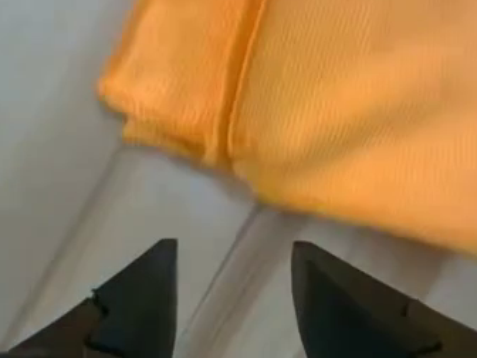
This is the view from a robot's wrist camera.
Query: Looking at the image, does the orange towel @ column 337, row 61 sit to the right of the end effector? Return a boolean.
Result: True
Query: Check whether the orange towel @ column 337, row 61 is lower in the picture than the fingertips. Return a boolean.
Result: False
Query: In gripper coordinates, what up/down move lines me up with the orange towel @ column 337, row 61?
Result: Up: 38 mm
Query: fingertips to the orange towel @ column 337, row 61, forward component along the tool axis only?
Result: 77 mm
